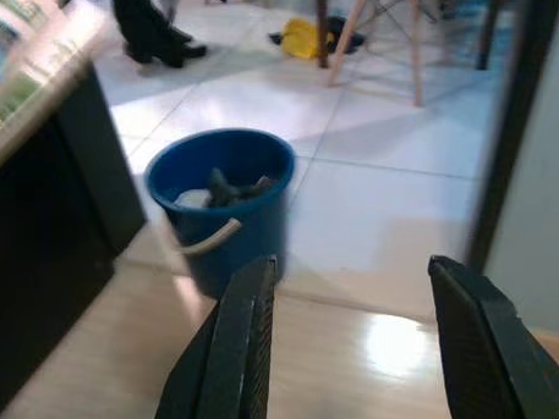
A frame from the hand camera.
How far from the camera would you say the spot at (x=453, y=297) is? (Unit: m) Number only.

0.092

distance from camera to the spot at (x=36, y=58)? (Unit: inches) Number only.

8.2

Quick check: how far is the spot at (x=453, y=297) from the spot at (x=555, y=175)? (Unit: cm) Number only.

64.0

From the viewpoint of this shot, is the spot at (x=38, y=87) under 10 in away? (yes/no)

yes

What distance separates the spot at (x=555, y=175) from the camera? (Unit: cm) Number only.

63.4

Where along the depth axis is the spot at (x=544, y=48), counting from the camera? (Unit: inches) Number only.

21.0

